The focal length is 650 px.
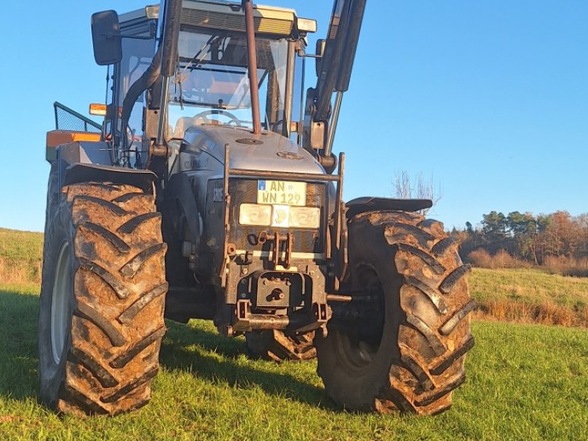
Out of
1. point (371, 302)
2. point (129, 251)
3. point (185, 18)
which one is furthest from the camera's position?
point (185, 18)

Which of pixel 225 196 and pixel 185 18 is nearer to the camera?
pixel 225 196

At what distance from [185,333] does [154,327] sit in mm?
4442

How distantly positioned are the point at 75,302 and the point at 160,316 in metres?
0.53

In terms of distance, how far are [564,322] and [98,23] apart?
16.8 m

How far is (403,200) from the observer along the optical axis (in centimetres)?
544

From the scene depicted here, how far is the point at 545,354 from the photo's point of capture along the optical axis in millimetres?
7860

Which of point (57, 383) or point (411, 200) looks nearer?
point (57, 383)

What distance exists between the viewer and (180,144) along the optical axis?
590 centimetres

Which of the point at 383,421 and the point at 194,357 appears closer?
the point at 383,421

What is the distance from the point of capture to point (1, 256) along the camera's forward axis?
2201cm

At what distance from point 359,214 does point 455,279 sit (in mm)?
1081

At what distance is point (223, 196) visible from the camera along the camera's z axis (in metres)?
4.59

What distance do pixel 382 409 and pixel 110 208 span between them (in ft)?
7.74

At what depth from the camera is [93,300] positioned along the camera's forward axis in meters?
4.04

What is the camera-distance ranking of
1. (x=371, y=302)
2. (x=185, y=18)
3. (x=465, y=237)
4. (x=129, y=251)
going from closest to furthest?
1. (x=129, y=251)
2. (x=371, y=302)
3. (x=185, y=18)
4. (x=465, y=237)

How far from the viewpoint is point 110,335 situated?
13.1 ft

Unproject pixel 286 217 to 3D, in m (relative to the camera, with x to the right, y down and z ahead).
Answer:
(-0.06, -0.02, 4.79)

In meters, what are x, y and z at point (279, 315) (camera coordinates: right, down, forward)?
(-0.10, 0.69, 4.68)

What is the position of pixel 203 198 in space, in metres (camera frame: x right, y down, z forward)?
(-0.71, -0.17, 5.11)

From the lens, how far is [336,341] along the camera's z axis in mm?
5391

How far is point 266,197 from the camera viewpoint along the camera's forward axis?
4.75 meters

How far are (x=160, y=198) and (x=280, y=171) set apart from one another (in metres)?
1.59
